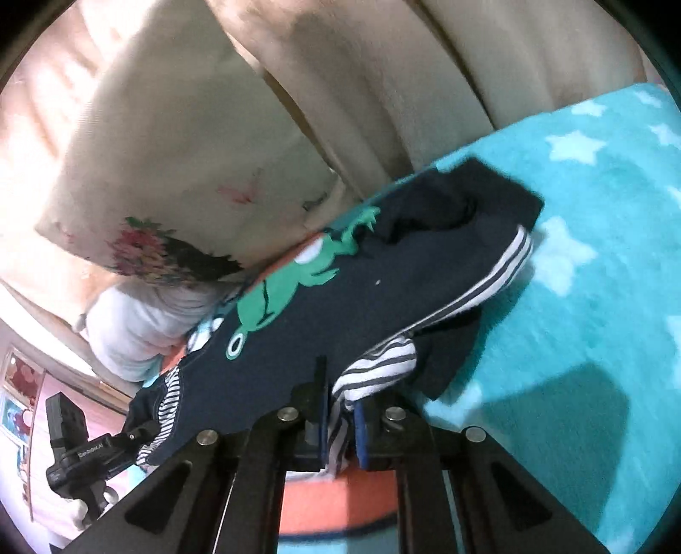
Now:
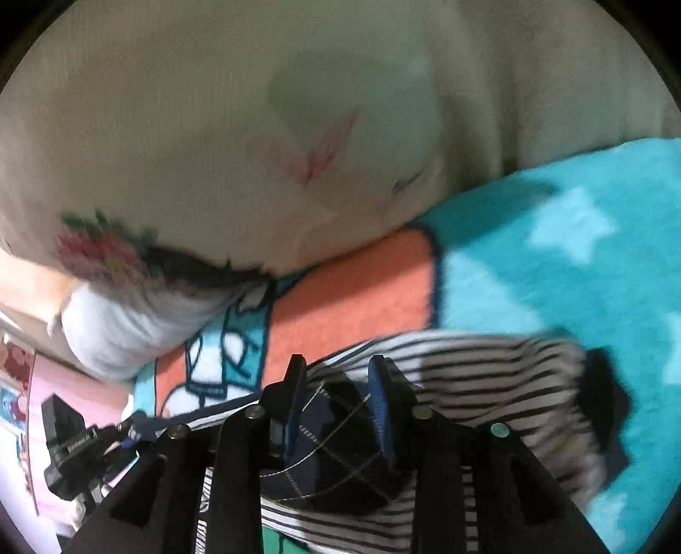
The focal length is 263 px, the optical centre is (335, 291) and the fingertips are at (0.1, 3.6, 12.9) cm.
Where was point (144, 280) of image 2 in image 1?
[164, 265]
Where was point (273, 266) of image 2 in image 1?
[237, 259]
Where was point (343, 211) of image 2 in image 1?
[274, 221]
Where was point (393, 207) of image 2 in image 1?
[309, 217]
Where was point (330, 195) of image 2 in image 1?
[263, 212]
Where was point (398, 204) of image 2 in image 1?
[312, 215]
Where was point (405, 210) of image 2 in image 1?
[319, 218]
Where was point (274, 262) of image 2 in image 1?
[238, 255]
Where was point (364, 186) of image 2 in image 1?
[283, 205]
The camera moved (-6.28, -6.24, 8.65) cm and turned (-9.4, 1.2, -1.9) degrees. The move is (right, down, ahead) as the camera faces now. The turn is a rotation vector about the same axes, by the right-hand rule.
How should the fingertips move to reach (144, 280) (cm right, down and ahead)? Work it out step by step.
Same point in image 1: (164, 265)
Lens distortion: too large to triangulate
Estimated depth ≈ 13.3 cm
Right of the camera ≈ -12.0 cm
Down from the camera ≈ -0.7 cm
From the fingertips = (right, down, depth) − fingertips = (-12.0, -0.7, 13.3) − (0.1, 3.6, 12.9) = (-12.1, -4.3, 0.4) cm
If I closed now, would that point be between the fingertips? no
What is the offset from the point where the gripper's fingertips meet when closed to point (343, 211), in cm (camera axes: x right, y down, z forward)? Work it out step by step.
Same point in image 1: (274, 221)
Lens distortion: small
Corrected for the turn = (274, 221) rotated by (9.4, -1.2, 1.9) degrees = (267, 169)
Parallax in x = 267 − 343 = -76 px
Pixels from centre = 267 − 335 = -68 px
Depth = (focal length × move right − pixels from centre × move ahead) ÷ parallax = (263 × (-6.28) − (-68) × 8.65) ÷ (-76) = (-1651.64 − (-588.2)) ÷ (-76) = -1063.44 ÷ (-76) = 14.0 cm
Right of the camera ≈ 0.4 cm
Down from the camera ≈ -4.4 cm
From the fingertips = (right, down, depth) − fingertips = (0.4, -4.4, 14.0) − (0.1, 3.6, 12.9) = (0.3, -8.0, 1.1) cm
If I closed now, would that point be between the fingertips? no
